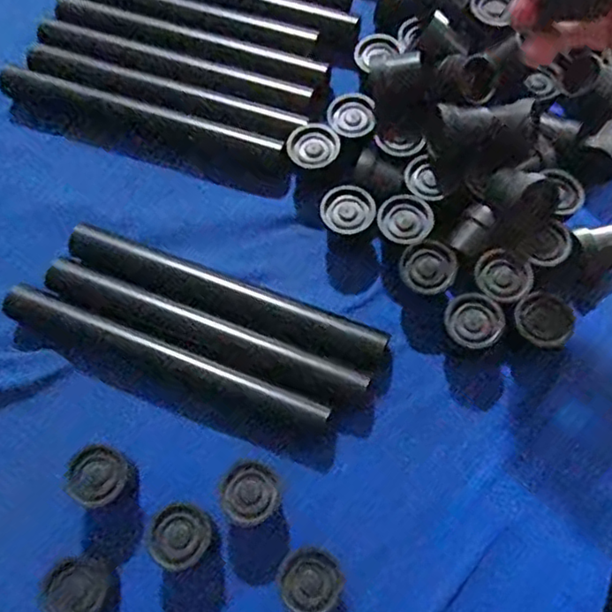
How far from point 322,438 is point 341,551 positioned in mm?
68

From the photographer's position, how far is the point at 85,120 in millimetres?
452

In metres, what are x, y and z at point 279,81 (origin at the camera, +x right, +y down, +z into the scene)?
(-0.019, -0.165, 0.448)

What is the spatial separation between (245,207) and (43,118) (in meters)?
0.168

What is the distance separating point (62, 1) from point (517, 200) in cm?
37.9

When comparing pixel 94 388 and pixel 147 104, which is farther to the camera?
pixel 147 104

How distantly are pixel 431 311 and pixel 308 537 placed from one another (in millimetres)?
163

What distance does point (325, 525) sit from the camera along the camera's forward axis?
14.12 inches

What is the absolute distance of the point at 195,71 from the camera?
45.3 cm

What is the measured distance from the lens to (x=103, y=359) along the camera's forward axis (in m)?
0.391

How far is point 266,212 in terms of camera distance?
0.433 metres

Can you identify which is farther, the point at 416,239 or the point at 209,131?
the point at 209,131

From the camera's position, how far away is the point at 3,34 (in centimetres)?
49.2

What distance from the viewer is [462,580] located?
35.0 cm

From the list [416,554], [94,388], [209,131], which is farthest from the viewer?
[209,131]

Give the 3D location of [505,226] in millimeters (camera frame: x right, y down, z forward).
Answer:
(128, -51, 382)

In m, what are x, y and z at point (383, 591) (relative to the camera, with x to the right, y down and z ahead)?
(0.046, 0.169, 0.349)

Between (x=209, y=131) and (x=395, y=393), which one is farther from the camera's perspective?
(x=209, y=131)

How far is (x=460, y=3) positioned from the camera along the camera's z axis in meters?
0.425

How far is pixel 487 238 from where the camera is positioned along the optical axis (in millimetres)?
384

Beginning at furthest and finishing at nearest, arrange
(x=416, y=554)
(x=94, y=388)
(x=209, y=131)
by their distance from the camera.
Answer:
(x=209, y=131) > (x=94, y=388) > (x=416, y=554)

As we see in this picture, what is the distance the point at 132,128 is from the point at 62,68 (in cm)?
7.2

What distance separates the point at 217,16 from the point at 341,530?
1.264 feet
